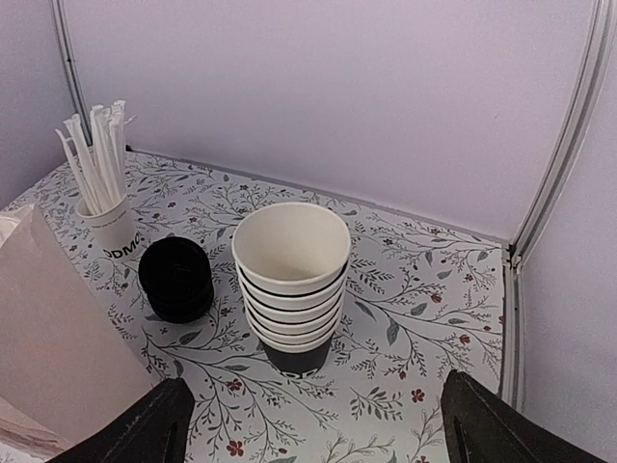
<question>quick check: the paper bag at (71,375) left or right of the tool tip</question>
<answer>Left</answer>
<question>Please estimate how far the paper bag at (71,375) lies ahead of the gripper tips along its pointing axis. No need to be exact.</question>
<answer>5 cm</answer>
